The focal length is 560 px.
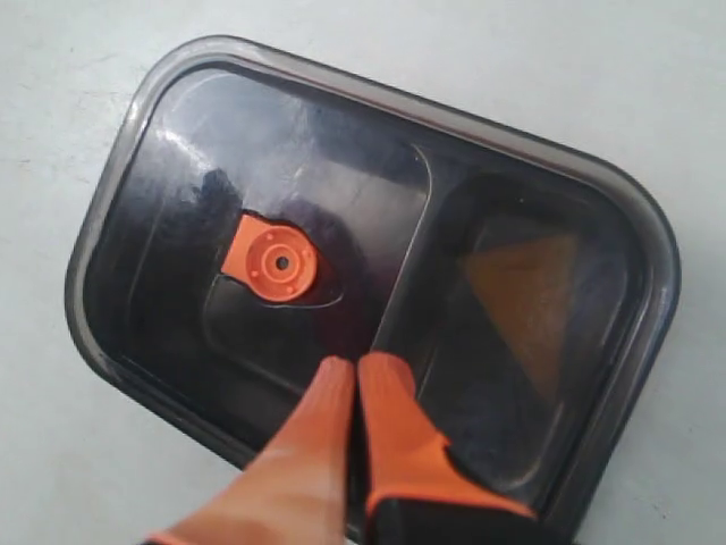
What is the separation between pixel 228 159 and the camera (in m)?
0.288

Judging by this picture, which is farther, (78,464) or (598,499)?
(78,464)

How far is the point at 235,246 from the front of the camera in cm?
23.8

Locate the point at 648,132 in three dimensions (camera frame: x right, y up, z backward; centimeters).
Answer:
(12.5, 5.1, -24.5)

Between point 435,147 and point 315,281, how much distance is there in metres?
0.074

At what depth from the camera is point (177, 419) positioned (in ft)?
0.792

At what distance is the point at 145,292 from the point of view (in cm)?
28.5

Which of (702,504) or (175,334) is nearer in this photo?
(702,504)

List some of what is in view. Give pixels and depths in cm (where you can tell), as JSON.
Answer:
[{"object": "cheese", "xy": [525, 298]}, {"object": "lid", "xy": [374, 273], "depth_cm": 27.7}]

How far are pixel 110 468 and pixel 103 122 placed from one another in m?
0.208

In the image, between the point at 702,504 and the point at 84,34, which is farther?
the point at 84,34

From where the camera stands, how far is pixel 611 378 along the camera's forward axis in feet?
0.602

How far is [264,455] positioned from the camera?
78mm

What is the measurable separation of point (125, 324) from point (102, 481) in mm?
116

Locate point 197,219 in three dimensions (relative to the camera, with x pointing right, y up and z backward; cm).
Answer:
(-8.6, 1.5, -29.6)

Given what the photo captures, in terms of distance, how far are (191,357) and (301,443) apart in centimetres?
23.1

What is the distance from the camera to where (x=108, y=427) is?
0.327m

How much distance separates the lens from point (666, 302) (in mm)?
177
